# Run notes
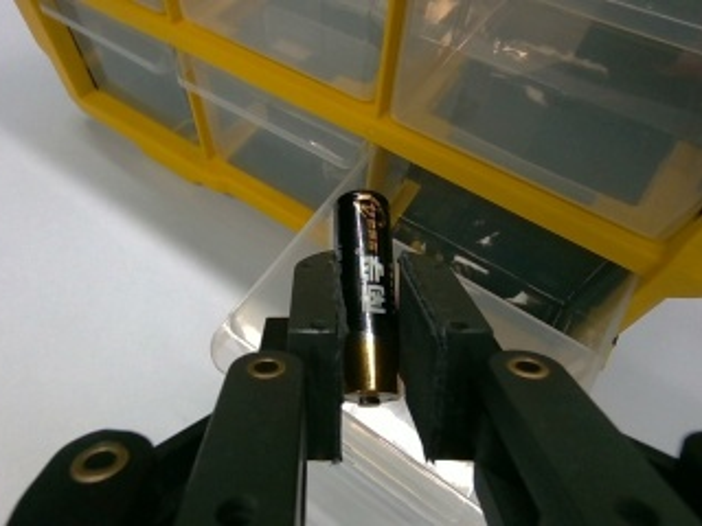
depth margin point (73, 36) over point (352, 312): 20.1 cm
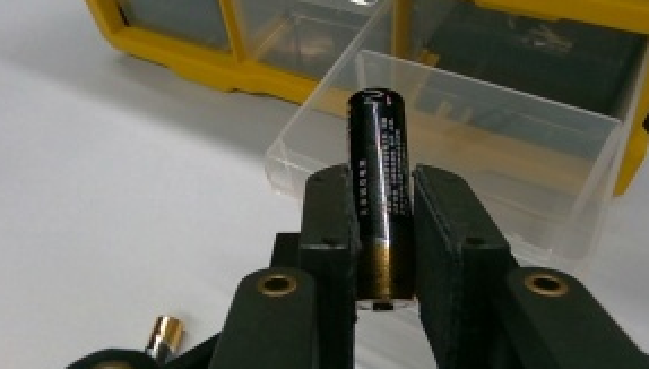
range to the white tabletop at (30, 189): 32.7 cm
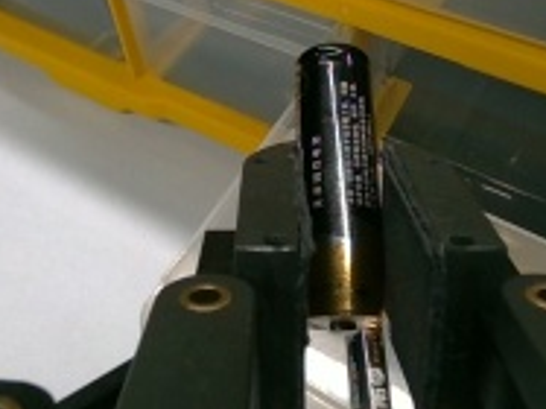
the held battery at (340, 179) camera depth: 10.6 cm
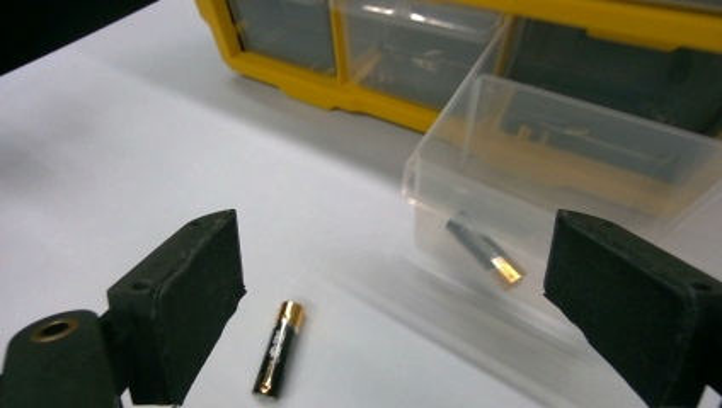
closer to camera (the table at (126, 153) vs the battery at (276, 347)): the battery
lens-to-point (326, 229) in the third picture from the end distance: 8.1 cm
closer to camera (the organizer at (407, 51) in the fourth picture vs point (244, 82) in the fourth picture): the organizer at (407, 51) in the fourth picture
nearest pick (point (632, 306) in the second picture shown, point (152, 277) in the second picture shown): point (632, 306) in the second picture shown
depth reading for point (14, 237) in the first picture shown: 30.1 cm
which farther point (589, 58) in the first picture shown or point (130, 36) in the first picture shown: point (130, 36) in the first picture shown
